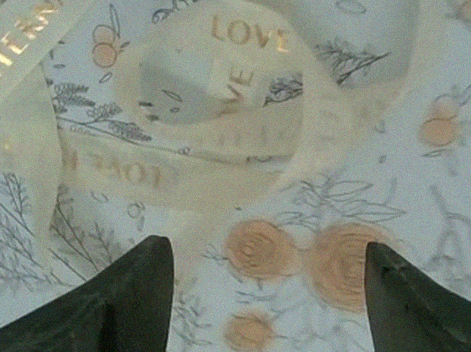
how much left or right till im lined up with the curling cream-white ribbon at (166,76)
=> 4.3 centimetres to the left
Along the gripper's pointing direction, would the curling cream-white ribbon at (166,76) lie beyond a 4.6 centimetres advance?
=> yep
